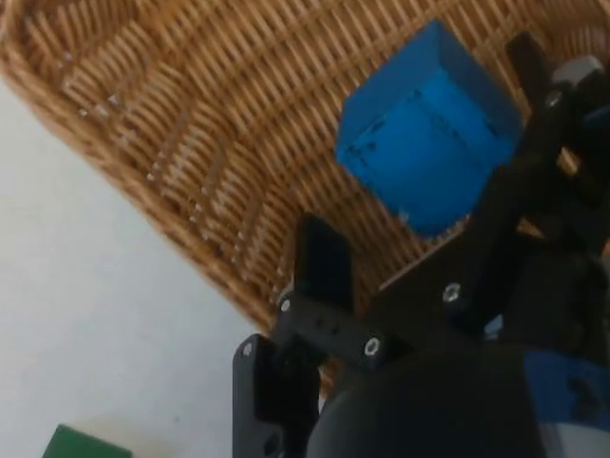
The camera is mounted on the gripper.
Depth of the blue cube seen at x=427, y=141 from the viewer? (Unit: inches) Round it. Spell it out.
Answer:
ten inches
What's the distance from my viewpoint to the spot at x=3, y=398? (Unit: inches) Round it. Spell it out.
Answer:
eighteen inches
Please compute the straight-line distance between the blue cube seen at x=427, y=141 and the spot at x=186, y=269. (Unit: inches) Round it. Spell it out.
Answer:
seven inches
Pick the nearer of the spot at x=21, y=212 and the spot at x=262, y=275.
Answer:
the spot at x=262, y=275
